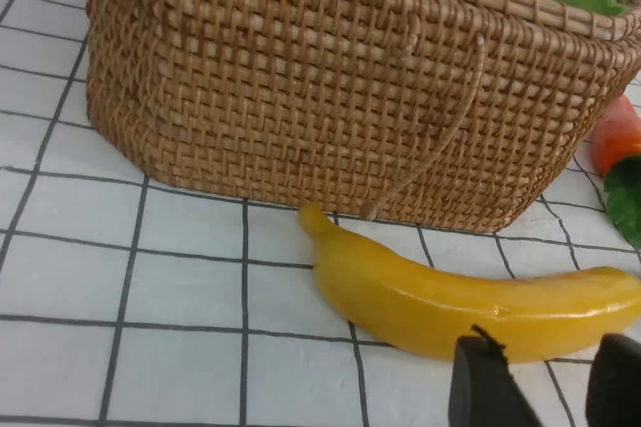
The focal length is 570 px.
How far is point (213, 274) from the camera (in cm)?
25.1
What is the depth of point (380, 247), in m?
0.25
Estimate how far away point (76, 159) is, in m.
0.28
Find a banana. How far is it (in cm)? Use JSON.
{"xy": [470, 308], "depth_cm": 22.8}
